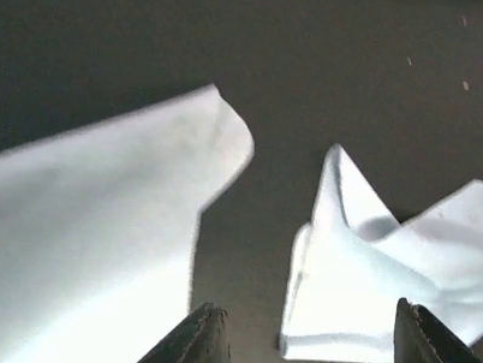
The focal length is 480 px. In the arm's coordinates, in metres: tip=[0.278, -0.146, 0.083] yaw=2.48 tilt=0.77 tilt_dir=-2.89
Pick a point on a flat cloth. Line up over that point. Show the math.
Flat cloth: pixel (58, 247)
Going straight down, the gripper lands at: (204, 289)
Gap right in the picture ≈ -0.044 m
Gap up in the picture ≈ 0.015 m
Picture right, in the arm's axes = (cos(yaw), sin(yaw)) = (cos(2.48), sin(2.48)) = (-0.789, 0.614)
Picture up, in the arm's axes = (-sin(yaw), cos(yaw)) = (-0.614, -0.789)
Move = gap right · picture right + gap up · picture up = -0.044 · (-0.789, 0.614) + 0.015 · (-0.614, -0.789) = (0.026, -0.039) m
New position = tip + move = (0.278, -0.146) + (0.026, -0.039) = (0.304, -0.185) m
Length of the move = √(0.026² + (-0.039)²) = 0.047 m
Already lined up (within 0.02 m)? 0.047 ≥ 0.02, so no
